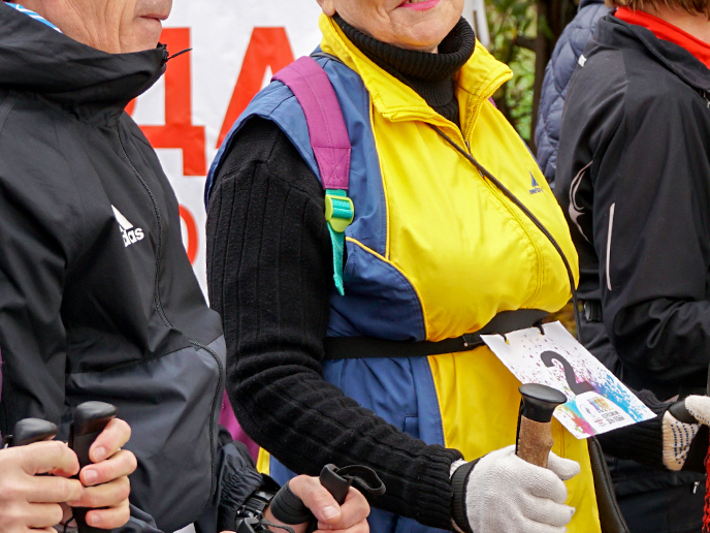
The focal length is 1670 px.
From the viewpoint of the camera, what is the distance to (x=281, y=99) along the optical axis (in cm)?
259

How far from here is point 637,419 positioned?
2.63 metres

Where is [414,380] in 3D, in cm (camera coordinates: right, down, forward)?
(9, 18, 259)

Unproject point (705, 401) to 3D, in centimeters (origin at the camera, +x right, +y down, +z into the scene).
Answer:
(55, 21, 264)

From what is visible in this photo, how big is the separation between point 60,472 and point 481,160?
41.1 inches

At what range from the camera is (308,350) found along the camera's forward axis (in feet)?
8.28

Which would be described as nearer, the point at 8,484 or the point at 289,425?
the point at 8,484

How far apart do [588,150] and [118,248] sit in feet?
3.70

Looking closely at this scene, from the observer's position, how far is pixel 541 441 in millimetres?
2332

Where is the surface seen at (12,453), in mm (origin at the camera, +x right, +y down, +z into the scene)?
(-396, 217, 1925)

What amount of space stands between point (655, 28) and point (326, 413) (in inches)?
42.7

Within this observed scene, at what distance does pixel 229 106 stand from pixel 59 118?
3.48 m

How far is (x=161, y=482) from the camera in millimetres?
2280

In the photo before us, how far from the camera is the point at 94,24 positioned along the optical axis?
2.43 meters

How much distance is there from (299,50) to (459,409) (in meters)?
3.35

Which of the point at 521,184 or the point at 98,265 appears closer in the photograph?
the point at 98,265

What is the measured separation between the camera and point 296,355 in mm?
2498

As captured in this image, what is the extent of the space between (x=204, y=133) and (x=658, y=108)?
302 centimetres

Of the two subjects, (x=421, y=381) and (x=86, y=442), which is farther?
(x=421, y=381)

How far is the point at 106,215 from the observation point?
2.23 m

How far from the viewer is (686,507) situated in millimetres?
3010
